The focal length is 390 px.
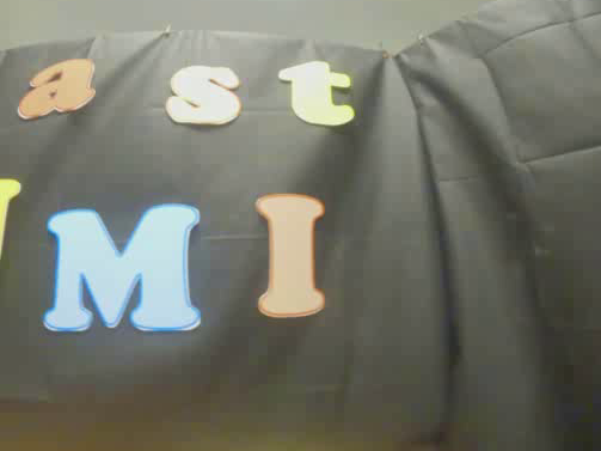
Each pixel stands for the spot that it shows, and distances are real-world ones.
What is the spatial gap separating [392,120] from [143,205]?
2.208 ft

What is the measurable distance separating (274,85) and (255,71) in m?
0.079

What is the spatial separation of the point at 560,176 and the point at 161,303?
0.844m

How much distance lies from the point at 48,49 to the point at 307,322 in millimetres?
1231

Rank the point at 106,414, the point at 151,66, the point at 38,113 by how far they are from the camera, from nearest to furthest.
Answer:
the point at 106,414 < the point at 38,113 < the point at 151,66

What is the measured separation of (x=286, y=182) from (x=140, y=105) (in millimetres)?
446

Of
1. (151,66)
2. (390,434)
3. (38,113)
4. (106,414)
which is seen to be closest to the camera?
(106,414)

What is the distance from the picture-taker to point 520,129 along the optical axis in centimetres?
66.2

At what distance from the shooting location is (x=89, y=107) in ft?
2.837

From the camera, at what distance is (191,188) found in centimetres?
85.0

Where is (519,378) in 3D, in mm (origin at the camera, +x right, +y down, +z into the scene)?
(425, 290, 578)

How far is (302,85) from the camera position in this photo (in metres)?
1.008

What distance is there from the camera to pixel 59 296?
0.690 m

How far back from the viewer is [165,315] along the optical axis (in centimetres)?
73.9

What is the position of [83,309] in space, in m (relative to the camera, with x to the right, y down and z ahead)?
(-0.460, 0.184, 0.697)

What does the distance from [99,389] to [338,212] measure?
705 mm

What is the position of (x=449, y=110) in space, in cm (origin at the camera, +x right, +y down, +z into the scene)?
(36.3, -33.2, 84.5)

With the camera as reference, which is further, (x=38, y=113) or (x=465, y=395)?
(x=38, y=113)

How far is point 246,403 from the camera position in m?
0.719

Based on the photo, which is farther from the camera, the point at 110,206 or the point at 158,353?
the point at 110,206

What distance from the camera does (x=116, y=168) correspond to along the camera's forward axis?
0.824m

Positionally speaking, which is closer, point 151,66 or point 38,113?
point 38,113

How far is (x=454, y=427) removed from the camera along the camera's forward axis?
66.0cm
